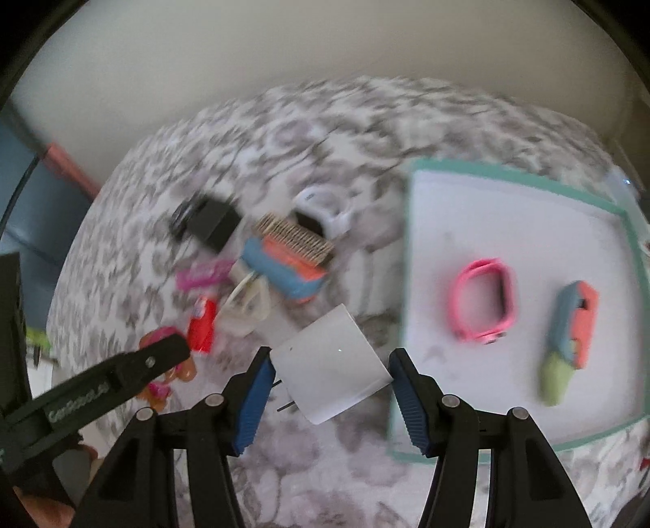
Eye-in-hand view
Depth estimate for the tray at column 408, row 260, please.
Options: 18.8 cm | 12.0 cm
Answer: 18.8 cm
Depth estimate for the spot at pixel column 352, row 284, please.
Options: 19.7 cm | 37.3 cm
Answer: 19.7 cm
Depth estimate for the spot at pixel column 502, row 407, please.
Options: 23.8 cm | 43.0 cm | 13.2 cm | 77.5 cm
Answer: 13.2 cm
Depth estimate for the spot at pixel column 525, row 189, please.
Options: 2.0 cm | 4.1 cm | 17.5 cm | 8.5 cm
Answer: 17.5 cm
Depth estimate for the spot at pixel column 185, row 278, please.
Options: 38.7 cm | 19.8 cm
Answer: 19.8 cm
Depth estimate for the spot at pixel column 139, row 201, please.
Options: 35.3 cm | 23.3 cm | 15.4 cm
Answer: 35.3 cm
